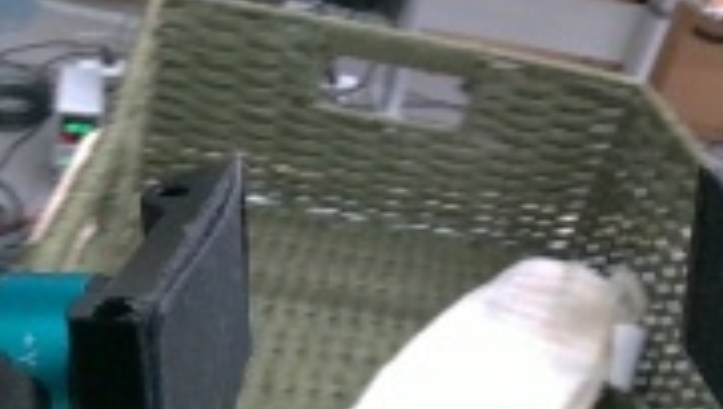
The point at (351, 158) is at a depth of 18.9 inches.
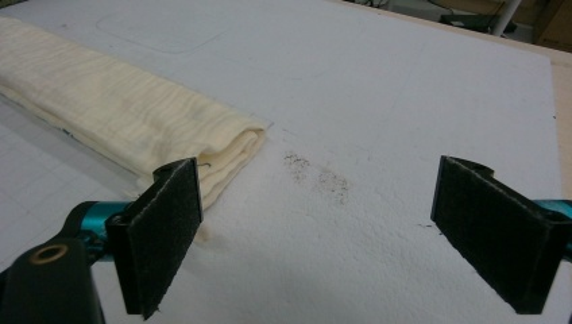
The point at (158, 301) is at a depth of 2.8 inches.
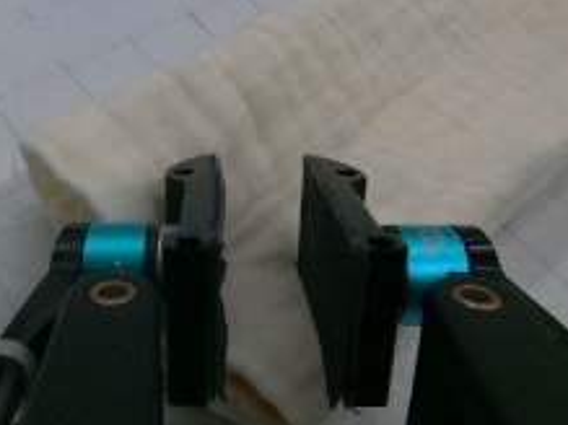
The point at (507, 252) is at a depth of 5.0 inches.
